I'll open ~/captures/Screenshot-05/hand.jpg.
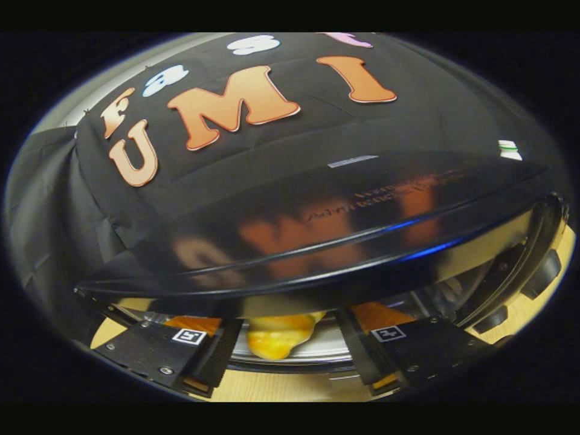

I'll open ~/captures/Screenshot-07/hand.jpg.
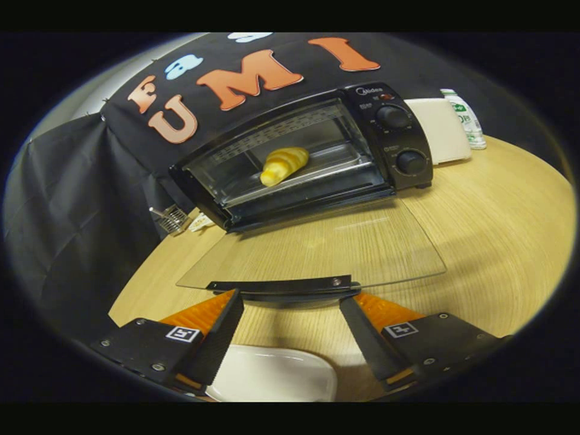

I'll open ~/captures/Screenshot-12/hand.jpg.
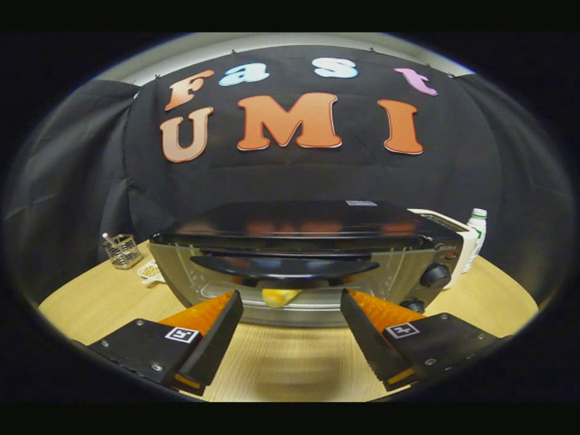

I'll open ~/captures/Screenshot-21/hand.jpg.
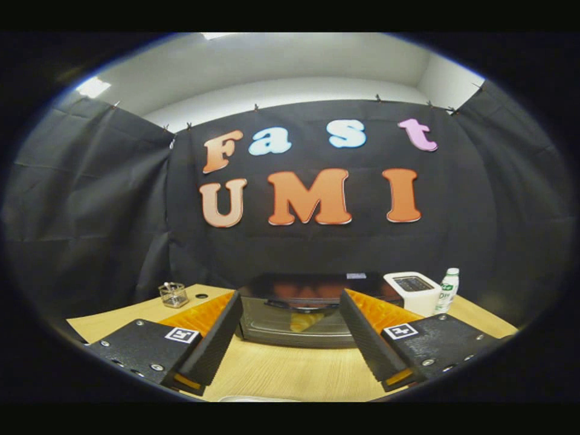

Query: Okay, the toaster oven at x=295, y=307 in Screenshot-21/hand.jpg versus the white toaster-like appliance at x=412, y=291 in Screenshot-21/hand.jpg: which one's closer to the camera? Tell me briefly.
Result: The toaster oven, by the look of it.
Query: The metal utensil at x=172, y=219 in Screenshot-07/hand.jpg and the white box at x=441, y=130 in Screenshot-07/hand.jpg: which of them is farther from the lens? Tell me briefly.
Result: The metal utensil is more distant.
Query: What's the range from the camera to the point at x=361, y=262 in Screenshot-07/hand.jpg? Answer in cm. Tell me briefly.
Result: Around 19.7 centimeters.
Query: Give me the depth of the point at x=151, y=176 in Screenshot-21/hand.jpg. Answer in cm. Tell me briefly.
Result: 101.5 centimeters.
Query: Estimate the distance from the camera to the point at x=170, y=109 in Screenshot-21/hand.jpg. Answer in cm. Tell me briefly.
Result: I'd estimate 156.6 centimeters.
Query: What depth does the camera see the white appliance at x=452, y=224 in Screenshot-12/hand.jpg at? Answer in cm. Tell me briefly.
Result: It's 32.3 centimeters away.
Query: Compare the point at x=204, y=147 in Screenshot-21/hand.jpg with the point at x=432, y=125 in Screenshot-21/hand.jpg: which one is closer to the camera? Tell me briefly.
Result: The point at x=432, y=125 in Screenshot-21/hand.jpg is nearer.
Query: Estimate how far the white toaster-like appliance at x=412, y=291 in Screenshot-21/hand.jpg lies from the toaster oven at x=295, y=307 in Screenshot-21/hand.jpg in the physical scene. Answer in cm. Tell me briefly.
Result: Estimated: 31.2 centimeters.
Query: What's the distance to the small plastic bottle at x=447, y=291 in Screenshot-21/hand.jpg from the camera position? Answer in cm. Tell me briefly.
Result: I'd estimate 40.5 centimeters.
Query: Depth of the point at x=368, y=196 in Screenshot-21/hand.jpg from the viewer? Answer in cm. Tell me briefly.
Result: Its depth is about 84.4 centimeters.
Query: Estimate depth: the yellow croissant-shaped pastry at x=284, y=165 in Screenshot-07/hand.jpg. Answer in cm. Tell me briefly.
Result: About 28.5 centimeters from the camera.
